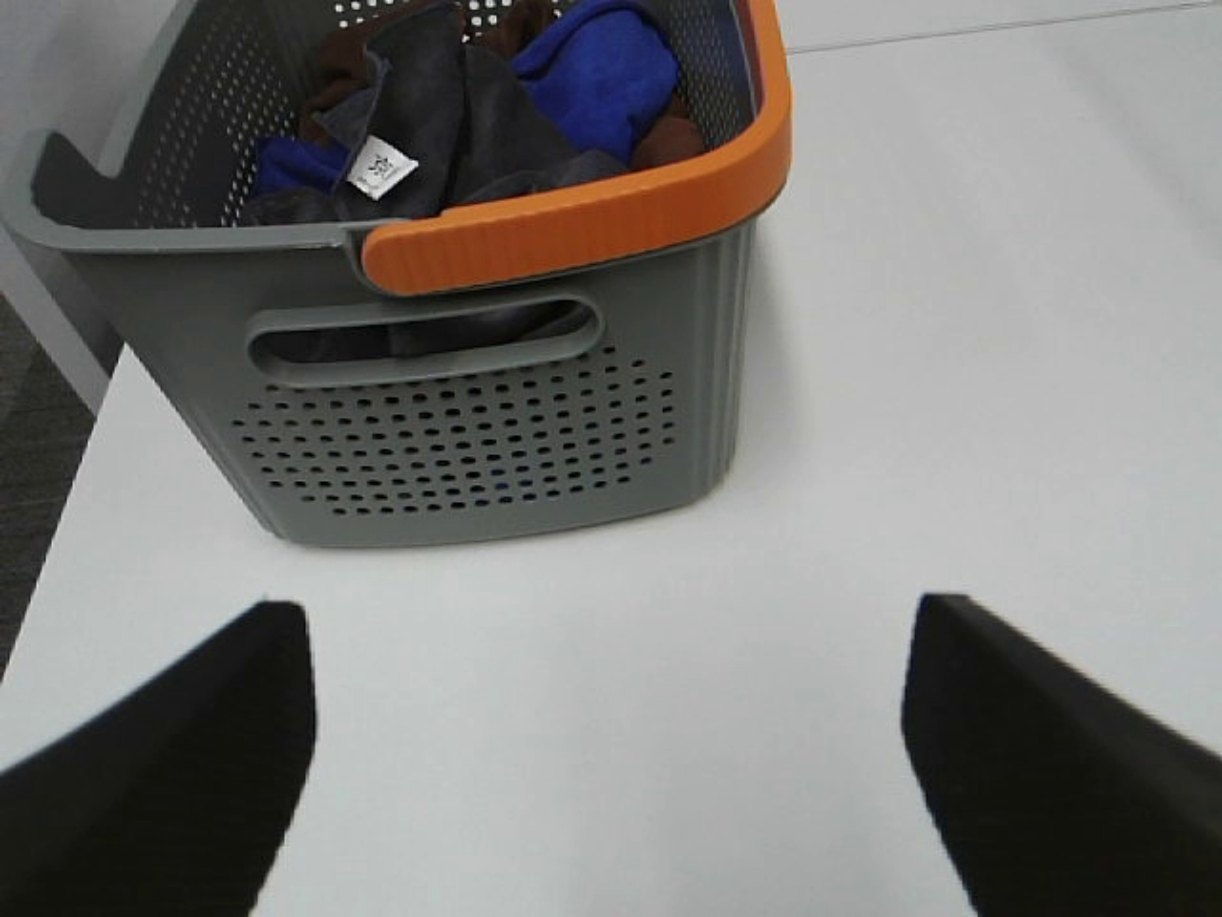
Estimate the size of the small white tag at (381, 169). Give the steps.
Real size ≈ 2.5 cm
Edge pixels: (366, 193), (395, 148)
Apparent size = √((395 - 366)² + (193 - 148)²) = 54 px
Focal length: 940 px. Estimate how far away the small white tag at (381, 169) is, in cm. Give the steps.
Depth = focal length · real size / apparent size = 940 · 2.5 / 54 = 43.5 cm
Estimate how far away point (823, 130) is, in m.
0.633
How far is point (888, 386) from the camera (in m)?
0.478
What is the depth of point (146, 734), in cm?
8.4
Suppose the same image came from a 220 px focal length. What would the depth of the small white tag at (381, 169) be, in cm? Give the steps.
Depth = focal length · real size / apparent size = 220 · 2.5 / 54 = 10.2 cm
